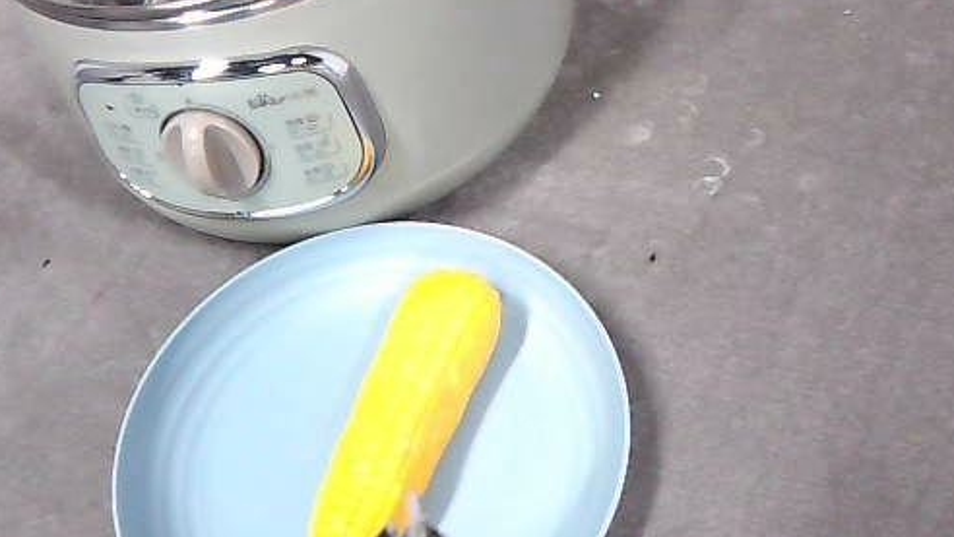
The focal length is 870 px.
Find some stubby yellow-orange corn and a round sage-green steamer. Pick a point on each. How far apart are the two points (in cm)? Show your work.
Stubby yellow-orange corn: at (408, 421), depth ≈ 31.3 cm
Round sage-green steamer: at (413, 74), depth ≈ 33.3 cm
Offset in the image plane ≈ 13.1 cm
Depth offset = 33.3 − 31.3 = 2.0 cm
Distance = √(offset in the image plane² + depth offset²) = √(13.1² + 2.0²) = 13.3 cm
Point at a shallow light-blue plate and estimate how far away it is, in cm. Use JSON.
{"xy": [549, 501], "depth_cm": 32.0}
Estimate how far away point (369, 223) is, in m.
0.383
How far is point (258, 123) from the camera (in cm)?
32.5
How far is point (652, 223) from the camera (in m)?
0.381
